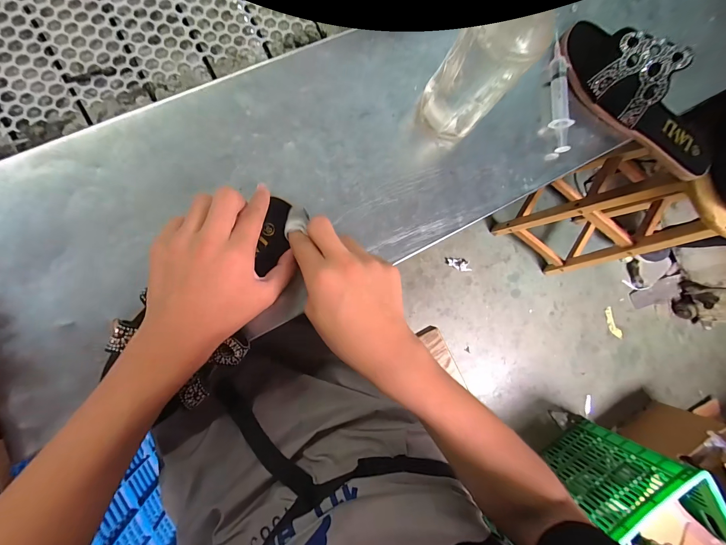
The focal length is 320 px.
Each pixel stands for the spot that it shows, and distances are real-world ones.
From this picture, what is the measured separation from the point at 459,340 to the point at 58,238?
110.5 centimetres

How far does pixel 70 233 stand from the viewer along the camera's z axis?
29.3 centimetres

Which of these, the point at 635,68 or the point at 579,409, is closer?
the point at 635,68

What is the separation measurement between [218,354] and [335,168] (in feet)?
0.71

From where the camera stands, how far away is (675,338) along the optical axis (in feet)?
4.11

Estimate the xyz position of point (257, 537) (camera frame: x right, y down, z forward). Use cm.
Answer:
(-11.5, 29.0, 34.6)

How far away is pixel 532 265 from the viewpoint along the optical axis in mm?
1212

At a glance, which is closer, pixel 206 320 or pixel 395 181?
pixel 206 320

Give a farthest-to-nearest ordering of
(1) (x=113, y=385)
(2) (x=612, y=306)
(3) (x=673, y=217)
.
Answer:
(2) (x=612, y=306) → (3) (x=673, y=217) → (1) (x=113, y=385)

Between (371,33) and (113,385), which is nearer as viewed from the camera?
(113,385)

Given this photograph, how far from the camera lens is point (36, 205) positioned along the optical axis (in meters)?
0.29

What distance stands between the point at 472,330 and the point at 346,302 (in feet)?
3.31

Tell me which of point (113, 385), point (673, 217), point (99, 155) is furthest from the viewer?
point (673, 217)

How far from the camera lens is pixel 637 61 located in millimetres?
351

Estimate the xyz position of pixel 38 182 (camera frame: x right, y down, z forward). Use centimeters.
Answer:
(-29.2, -8.1, 28.6)

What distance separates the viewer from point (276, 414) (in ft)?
1.33

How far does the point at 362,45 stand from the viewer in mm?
340

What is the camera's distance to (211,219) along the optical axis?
25.7 cm

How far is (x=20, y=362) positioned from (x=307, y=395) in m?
0.28

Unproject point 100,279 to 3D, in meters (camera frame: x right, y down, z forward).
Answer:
(-0.247, 0.007, 0.299)

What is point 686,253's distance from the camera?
117.4 centimetres

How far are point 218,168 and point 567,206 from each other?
94.3 centimetres

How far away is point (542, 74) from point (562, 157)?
105mm
